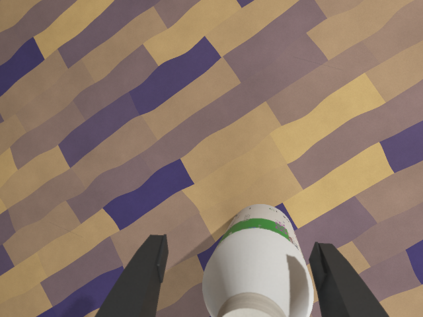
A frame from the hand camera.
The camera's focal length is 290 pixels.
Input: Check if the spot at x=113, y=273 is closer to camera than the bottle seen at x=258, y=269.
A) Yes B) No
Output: B
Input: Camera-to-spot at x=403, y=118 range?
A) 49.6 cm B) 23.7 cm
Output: B
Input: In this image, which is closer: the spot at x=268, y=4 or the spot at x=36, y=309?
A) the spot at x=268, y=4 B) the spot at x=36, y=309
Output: A
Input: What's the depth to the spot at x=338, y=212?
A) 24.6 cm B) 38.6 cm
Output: A
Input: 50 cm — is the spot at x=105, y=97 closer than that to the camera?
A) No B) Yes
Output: B
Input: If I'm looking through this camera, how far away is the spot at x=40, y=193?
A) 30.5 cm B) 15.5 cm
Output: A
